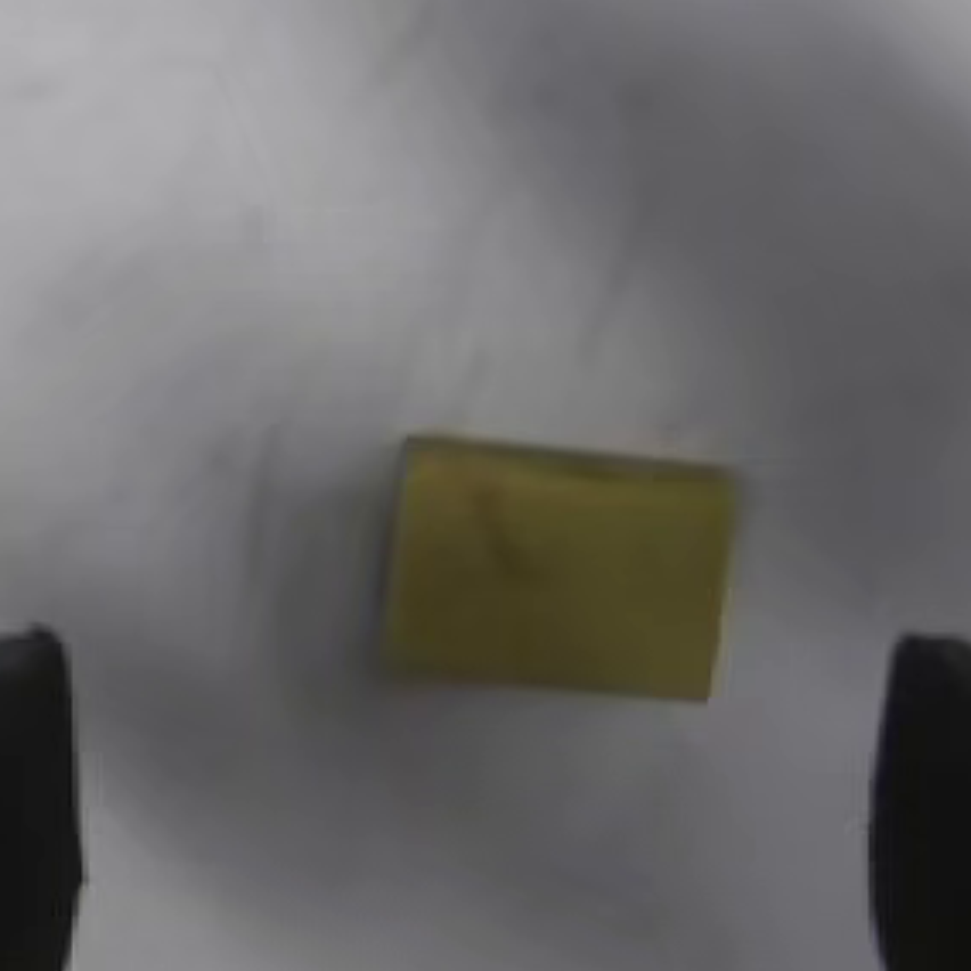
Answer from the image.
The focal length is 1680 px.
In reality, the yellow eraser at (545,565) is 23 mm wide.
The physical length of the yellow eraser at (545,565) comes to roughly 32 mm.
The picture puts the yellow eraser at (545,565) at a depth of 162 mm.
